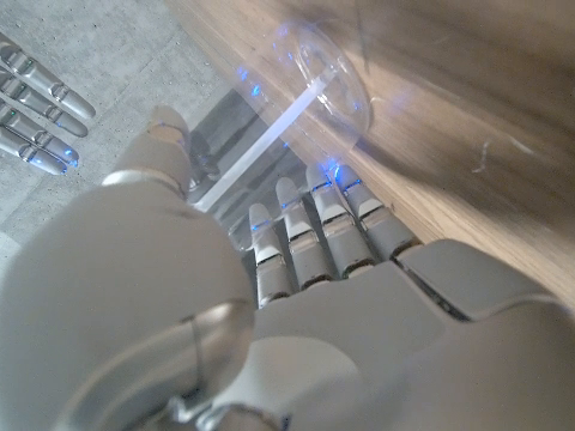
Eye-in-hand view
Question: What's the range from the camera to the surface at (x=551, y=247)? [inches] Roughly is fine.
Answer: 4

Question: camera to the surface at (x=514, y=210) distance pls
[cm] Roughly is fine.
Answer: 9

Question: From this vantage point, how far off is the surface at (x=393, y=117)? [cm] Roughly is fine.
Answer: 12

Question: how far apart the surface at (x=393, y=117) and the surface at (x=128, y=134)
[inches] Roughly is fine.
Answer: 34

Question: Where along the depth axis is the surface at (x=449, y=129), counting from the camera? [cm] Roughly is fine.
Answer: 9

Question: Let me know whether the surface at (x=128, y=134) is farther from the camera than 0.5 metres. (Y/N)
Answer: Y

